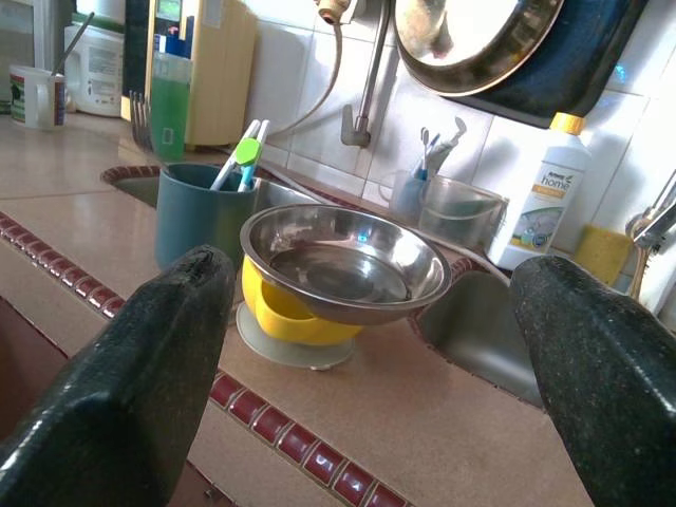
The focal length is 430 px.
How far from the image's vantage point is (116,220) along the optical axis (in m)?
0.459

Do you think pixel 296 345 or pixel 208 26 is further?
pixel 208 26

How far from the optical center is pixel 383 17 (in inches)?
27.80

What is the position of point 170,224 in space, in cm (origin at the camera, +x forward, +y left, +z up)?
(34.1, 13.6, 2.0)

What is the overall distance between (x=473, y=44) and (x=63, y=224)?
55.6cm

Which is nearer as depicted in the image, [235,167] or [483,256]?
[235,167]

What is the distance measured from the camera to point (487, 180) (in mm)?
696

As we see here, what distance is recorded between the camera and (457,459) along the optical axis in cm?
25.6

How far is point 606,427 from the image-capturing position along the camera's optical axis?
0.216ft

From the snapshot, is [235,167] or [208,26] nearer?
[235,167]

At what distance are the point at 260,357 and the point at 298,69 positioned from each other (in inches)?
27.33

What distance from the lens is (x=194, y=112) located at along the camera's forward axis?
77.3cm

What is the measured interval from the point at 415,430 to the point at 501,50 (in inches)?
20.58

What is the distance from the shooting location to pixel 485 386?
1.099 ft

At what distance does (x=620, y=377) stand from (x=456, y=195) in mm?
568

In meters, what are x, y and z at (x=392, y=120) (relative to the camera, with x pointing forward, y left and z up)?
(0.761, -0.095, 0.231)

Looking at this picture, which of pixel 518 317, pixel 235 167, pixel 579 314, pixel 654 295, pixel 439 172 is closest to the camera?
pixel 579 314

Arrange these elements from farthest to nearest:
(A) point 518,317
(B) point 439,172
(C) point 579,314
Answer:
(B) point 439,172
(A) point 518,317
(C) point 579,314

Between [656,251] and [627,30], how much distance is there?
29.0cm

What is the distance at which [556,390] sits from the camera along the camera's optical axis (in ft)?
0.262

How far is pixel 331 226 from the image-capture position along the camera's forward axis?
13.52 inches

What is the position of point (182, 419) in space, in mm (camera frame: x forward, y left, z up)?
(70, 26, -28)

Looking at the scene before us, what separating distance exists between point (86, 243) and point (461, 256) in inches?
18.64
